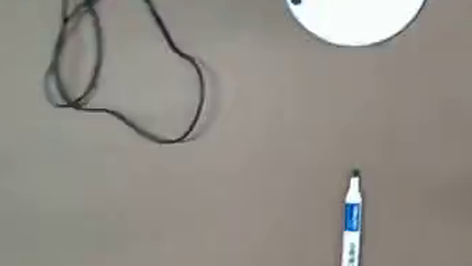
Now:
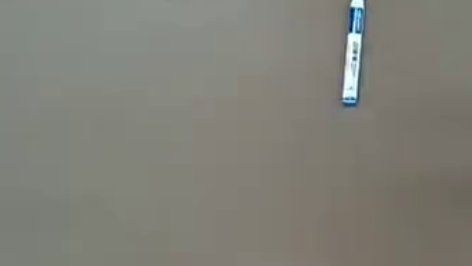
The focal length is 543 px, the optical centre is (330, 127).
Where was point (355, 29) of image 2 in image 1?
[352, 228]
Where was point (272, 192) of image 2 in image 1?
out of view
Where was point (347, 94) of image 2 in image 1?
out of view
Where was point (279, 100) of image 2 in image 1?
out of view
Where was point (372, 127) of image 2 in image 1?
out of view
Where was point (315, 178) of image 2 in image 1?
out of view
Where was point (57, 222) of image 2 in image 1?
out of view
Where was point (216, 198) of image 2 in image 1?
out of view
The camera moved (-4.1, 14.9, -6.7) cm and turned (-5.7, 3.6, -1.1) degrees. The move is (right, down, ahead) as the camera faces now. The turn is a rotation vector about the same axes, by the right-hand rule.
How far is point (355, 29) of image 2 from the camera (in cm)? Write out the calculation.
Match in image 1: (352, 228)
Lens distortion: small
Corrected for the turn = (352, 228) rotated by (5.7, -3.6, 1.1) degrees = (316, 173)
Shift in y = 173 - 29 = 144 px
Pixels from centre = 173 - 127 = 46 px
Depth = (focal length * move down - pixels from centre * move ahead) / shift = (543 * 14.9 - 46 * (-6.7)) / 144 = (8090.7 - (-308.2)) / 144 = 8398.9 / 144 = 58.3 cm
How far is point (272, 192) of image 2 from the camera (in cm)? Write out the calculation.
Match in image 1: out of view, so can't triangulate
Estimated depth ≈ 62.5 cm
